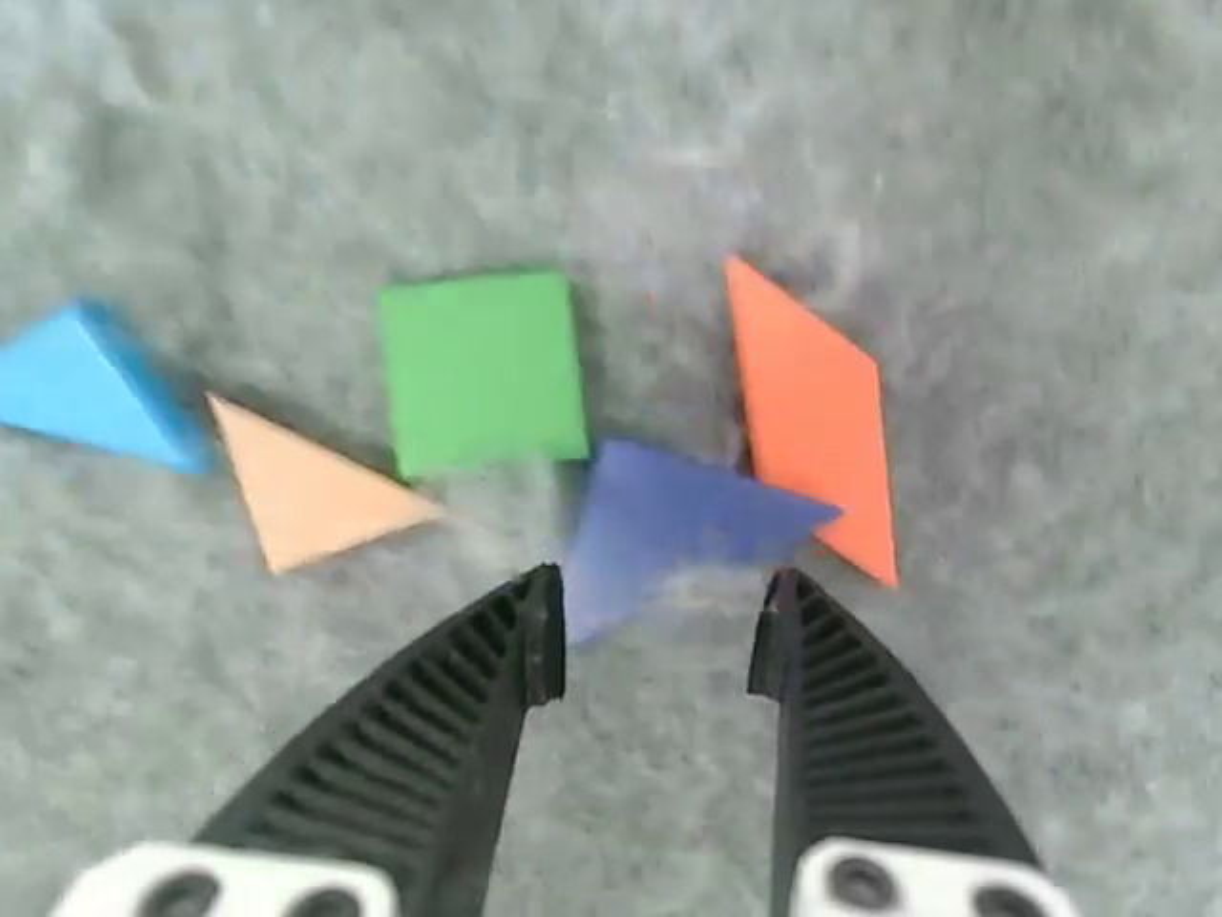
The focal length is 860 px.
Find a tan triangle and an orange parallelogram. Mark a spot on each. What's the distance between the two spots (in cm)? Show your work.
Tan triangle: at (306, 501), depth ≈ 16.1 cm
Orange parallelogram: at (812, 415), depth ≈ 16.8 cm
Offset across the image ≈ 9.7 cm
Depth offset = 16.8 - 16.1 = 0.7 cm
Distance = √(offset across the image² + depth offset²) = √(9.7² + 0.7²) = 9.7 cm
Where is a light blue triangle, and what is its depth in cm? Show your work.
Pixel: (88, 388)
Edge pixels: (96, 445), (126, 325)
Size in the image = √((126 - 96)² + (445 - 325)²) = 124 px
True size ≈ 2.2 cm
Depth = focal length × true size / size in the image = 860 × 2.2 / 124 = 15.3 cm
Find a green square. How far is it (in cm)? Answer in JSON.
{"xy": [478, 367], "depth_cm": 15.9}
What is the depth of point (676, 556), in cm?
16.9
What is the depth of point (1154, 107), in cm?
17.8
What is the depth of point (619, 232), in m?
0.17
